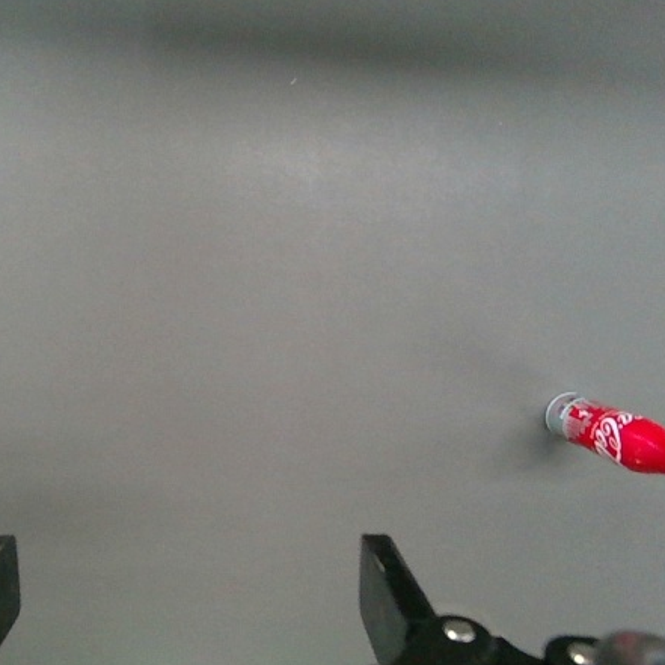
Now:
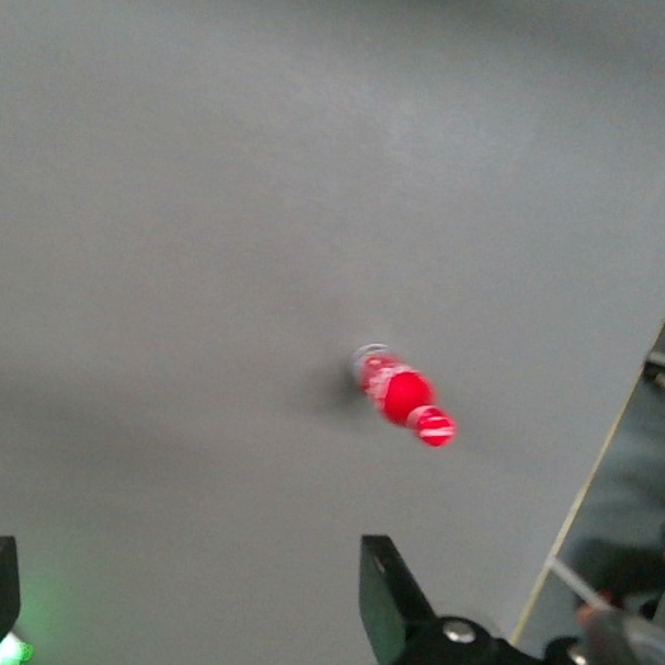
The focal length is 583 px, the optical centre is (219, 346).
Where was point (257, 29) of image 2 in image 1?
[403, 137]
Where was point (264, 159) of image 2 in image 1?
[431, 250]
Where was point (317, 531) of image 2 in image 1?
[545, 584]
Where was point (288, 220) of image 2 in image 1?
[464, 300]
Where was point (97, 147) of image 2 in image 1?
[278, 275]
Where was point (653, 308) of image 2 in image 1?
out of view
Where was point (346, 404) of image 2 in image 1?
[549, 457]
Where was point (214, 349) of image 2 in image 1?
[418, 434]
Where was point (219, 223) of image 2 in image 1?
[402, 318]
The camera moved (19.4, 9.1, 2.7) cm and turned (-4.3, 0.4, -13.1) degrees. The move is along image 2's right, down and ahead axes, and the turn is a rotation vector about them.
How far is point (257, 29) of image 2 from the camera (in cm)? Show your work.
Match in image 1: (403, 137)
Lens distortion: small
Without the rotation = (403, 137) rotated by (4.3, -0.4, 13.1) degrees = (452, 136)
Shift in x = 452 − 257 = 195 px
Pixels from centre = 452 − 219 = 233 px
Depth = (focal length × move right − pixels from centre × move ahead) ÷ shift = (583 × 19.4 − 233 × 2.7) ÷ 195 = (11310.2 − 629.1) ÷ 195 = 10681.1 ÷ 195 = 54.8 cm
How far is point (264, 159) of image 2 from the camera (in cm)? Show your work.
Match in image 1: (431, 250)
Lens distortion: small
Without the rotation = (431, 250) rotated by (4.3, -0.4, 13.1) degrees = (450, 256)
Shift in x = 450 − 264 = 186 px
Pixels from centre = 450 − 219 = 231 px
Depth = (focal length × move right − pixels from centre × move ahead) ÷ shift = (583 × 19.4 − 231 × 2.7) ÷ 186 = (11310.2 − 623.7) ÷ 186 = 10686.5 ÷ 186 = 57.5 cm
